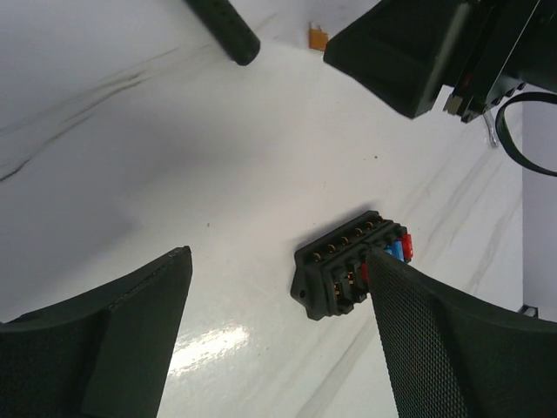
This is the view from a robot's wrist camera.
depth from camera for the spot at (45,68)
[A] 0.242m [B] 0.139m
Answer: [B] 0.139m
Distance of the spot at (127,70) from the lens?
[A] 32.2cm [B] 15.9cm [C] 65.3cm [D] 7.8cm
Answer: [B] 15.9cm
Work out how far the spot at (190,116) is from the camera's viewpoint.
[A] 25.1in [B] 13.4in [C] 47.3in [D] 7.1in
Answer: [D] 7.1in
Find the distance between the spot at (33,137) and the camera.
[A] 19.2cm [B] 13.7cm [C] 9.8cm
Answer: [B] 13.7cm
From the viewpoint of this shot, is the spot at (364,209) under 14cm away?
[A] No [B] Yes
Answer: [A] No
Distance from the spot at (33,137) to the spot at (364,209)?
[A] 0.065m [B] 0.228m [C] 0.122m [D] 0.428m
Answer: [B] 0.228m
